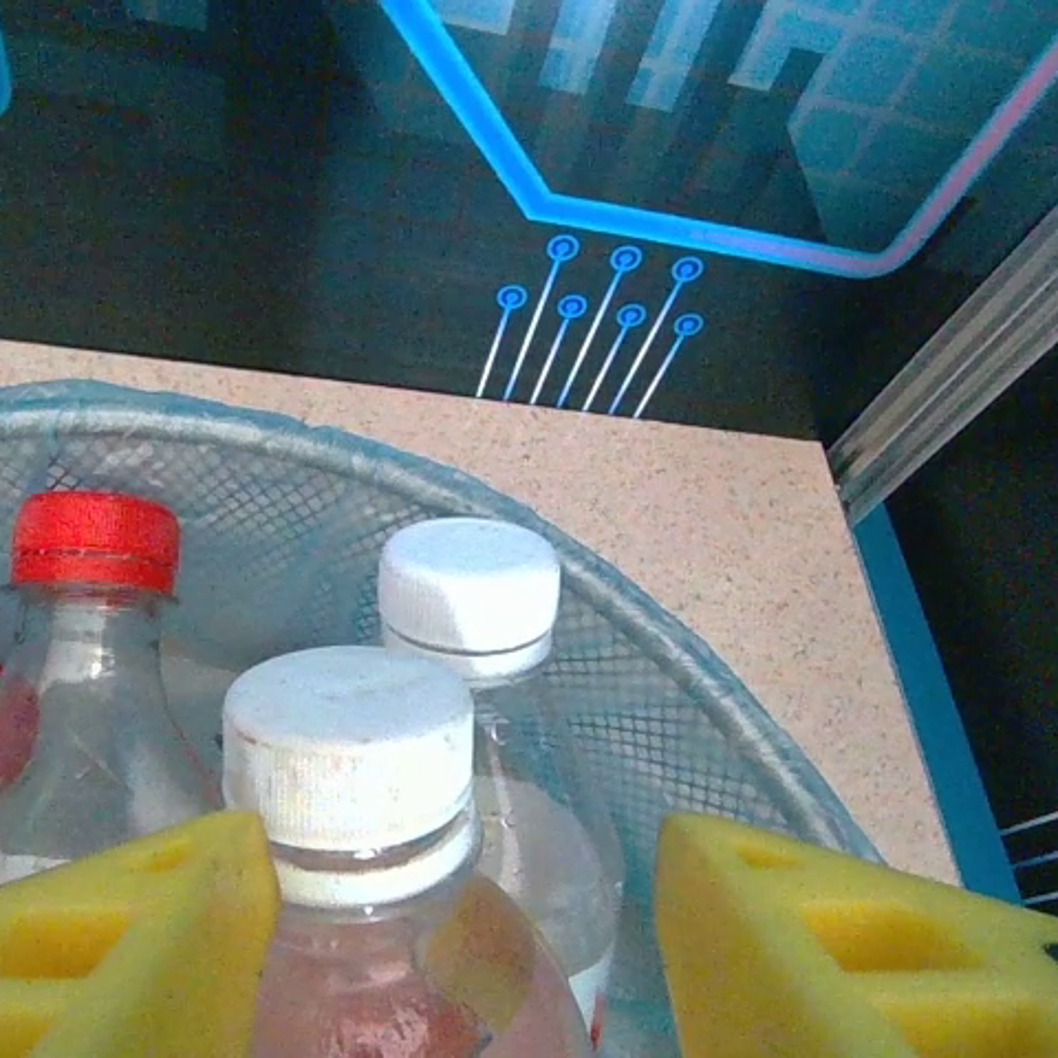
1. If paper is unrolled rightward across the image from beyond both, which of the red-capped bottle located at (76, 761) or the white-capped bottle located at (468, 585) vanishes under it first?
the red-capped bottle
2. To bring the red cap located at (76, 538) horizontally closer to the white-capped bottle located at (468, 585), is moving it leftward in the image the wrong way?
yes
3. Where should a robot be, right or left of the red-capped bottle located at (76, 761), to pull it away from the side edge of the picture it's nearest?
right
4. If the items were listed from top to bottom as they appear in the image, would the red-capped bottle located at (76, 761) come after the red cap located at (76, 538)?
yes
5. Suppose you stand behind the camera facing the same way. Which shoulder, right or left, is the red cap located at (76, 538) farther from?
right
